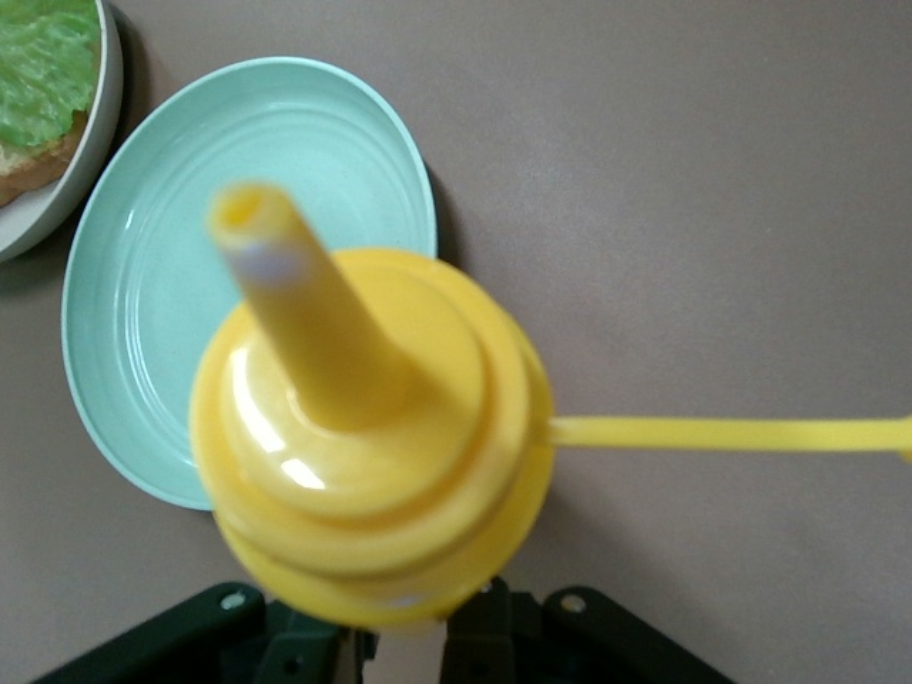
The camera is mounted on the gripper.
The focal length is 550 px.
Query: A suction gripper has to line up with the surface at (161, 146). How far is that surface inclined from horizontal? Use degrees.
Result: approximately 44°
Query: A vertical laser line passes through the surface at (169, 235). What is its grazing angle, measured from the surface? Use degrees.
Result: approximately 79°
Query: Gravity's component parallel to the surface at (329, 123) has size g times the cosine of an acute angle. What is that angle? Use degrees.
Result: approximately 68°
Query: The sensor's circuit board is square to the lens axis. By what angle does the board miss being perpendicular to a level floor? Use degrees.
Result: approximately 68°
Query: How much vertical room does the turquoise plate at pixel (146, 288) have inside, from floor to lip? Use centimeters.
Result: approximately 2.3 cm
